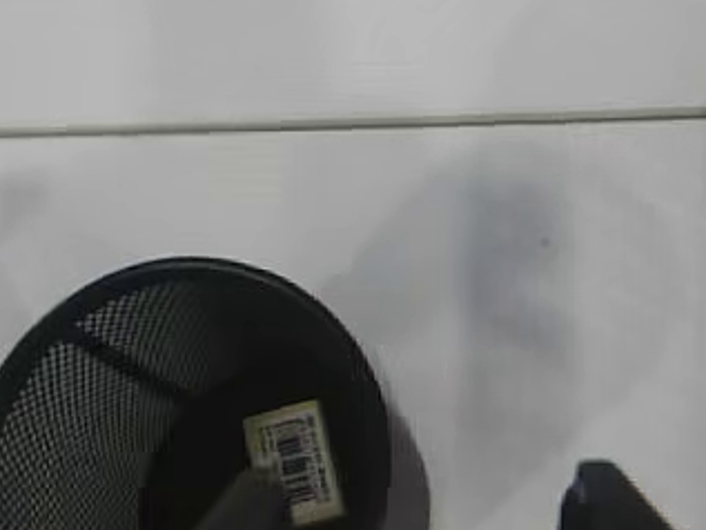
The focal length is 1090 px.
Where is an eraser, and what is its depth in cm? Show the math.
Location: (295, 455)
Edges: (279, 407), (307, 526)
Size in pixels = √((307 - 279)² + (526 - 407)²) = 122 px
Real size ≈ 3.3 cm
Distance from the camera = focal length × real size / size in pixels = 1090 × 3.3 / 122 = 29.5 cm
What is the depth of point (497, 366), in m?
0.312
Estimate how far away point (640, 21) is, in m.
0.337
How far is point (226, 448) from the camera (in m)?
0.302
